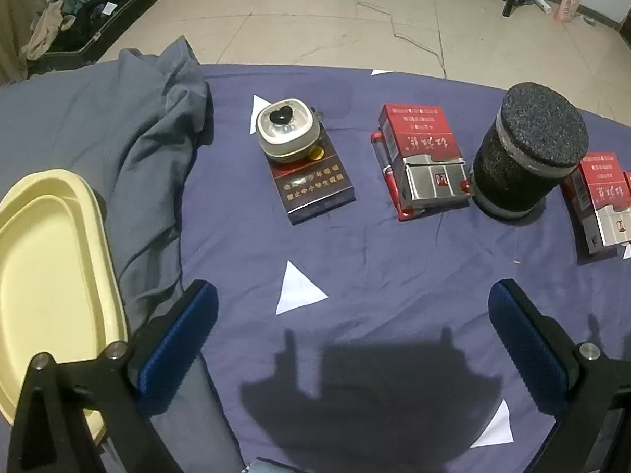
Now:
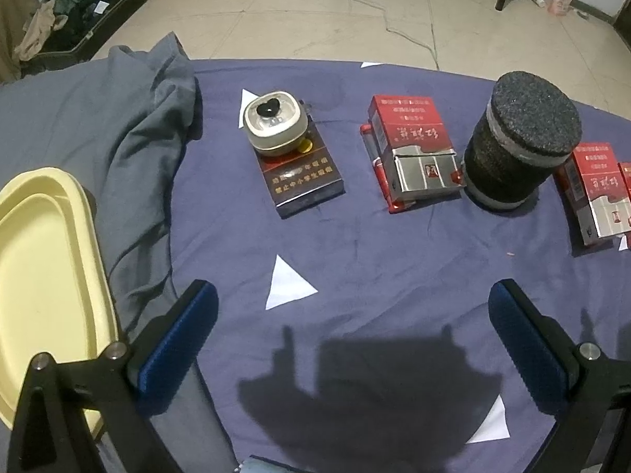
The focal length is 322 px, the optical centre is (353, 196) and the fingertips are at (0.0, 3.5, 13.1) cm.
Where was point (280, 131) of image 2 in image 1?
[293, 138]
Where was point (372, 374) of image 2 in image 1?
[376, 379]
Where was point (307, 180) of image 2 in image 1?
[318, 187]
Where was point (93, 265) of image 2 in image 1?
[103, 267]
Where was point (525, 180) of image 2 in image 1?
[532, 190]
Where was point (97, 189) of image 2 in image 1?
[106, 192]
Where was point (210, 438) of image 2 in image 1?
[215, 440]
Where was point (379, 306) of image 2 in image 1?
[385, 313]
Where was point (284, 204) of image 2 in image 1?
[295, 211]
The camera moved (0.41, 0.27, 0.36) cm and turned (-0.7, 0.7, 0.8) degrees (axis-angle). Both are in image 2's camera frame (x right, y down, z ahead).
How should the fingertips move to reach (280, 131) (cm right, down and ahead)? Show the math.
Match in image 1: (293, 138)
Lens distortion: small
Without the rotation = (293, 138) rotated by (0.7, -0.7, -0.8) degrees = (288, 135)
Shift in x = 288 - 280 = 8 px, too small to triangulate
Depth ≈ 20.9 cm
Right of the camera ≈ -4.9 cm
Down from the camera ≈ -4.4 cm
From the fingertips = (right, down, depth) - fingertips = (-4.9, -4.4, 20.9) - (0.0, 3.5, 13.1) = (-4.9, -7.9, 7.8) cm
Would closing now pinch that exact spot? no
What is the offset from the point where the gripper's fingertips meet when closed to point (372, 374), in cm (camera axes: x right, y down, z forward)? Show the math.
Match in image 1: (376, 379)
Lens distortion: too large to triangulate
Depth ≈ 18.9 cm
Right of the camera ≈ 1.2 cm
Down from the camera ≈ 11.8 cm
From the fingertips = (right, down, depth) - fingertips = (1.2, 11.8, 18.9) - (0.0, 3.5, 13.1) = (1.2, 8.3, 5.8) cm
Would closing now pinch that exact spot? no
